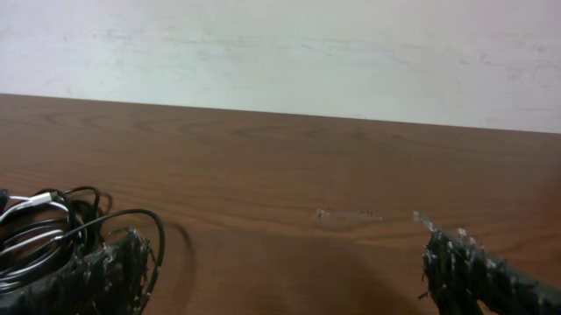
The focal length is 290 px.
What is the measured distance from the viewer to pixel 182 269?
27.9cm

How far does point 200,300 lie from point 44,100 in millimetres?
652

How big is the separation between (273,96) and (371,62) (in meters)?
0.205

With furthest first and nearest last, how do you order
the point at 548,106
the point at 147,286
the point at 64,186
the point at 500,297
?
1. the point at 548,106
2. the point at 64,186
3. the point at 147,286
4. the point at 500,297

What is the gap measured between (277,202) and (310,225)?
0.184ft

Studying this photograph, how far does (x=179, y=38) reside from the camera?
0.563m

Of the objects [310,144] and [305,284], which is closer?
[305,284]

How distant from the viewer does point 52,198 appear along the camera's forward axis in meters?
0.312

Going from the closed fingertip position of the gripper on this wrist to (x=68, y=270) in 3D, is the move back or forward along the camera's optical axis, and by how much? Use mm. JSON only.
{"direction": "back", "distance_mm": 29}

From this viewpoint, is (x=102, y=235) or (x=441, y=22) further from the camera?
(x=441, y=22)

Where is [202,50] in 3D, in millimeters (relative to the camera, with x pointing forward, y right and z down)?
(569, -150, -212)

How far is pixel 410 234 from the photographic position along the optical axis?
1.079 ft

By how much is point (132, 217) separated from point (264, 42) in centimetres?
39.0

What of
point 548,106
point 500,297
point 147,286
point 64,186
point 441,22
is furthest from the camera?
point 548,106

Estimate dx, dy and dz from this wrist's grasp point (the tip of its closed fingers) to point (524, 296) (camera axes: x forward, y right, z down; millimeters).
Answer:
(-35, 52, -5)

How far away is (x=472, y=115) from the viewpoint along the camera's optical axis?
1.890 ft

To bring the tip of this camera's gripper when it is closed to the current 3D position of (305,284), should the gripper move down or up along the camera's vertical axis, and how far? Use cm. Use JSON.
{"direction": "down", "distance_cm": 8.8}

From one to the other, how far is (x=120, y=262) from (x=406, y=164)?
1.501 feet

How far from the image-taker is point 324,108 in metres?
0.601

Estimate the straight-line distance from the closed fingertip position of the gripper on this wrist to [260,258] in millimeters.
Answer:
212

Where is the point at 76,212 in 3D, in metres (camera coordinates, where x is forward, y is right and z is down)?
(0.324, -0.231, 0.065)

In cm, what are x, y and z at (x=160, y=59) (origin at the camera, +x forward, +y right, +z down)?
(58.8, -24.3, -20.0)

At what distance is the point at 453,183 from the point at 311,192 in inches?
8.58

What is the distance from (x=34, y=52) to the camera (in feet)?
2.004

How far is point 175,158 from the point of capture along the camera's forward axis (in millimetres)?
451

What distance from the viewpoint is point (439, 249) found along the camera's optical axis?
0.088 meters

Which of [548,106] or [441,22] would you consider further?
[548,106]
